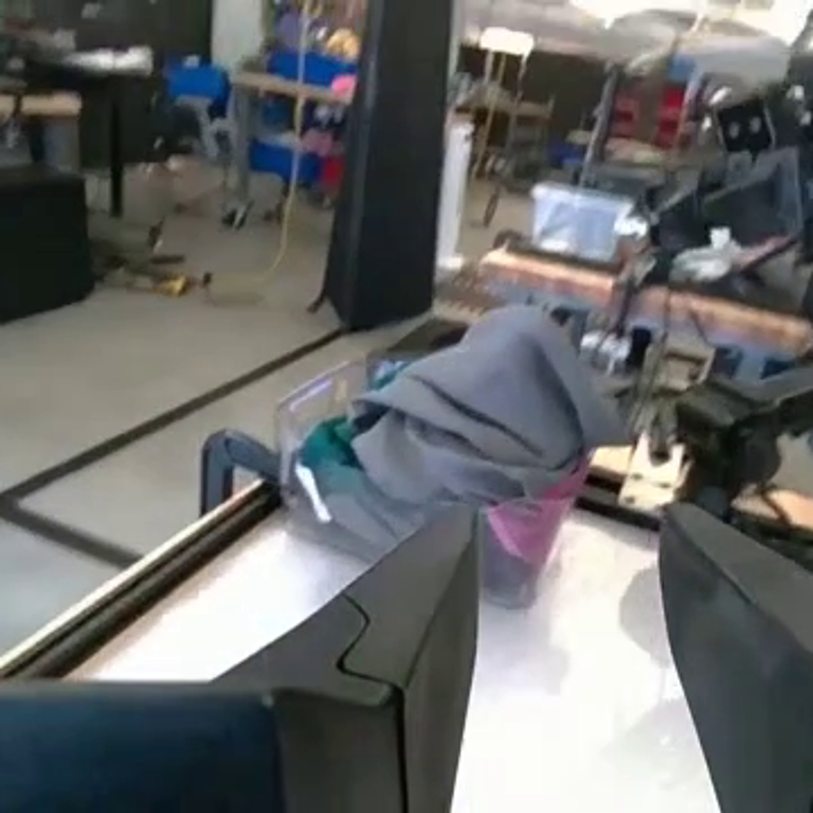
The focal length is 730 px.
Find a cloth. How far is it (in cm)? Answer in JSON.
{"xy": [484, 427], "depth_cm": 53.7}
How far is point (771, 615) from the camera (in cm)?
7.2
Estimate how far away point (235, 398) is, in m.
2.802
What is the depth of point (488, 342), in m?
0.560
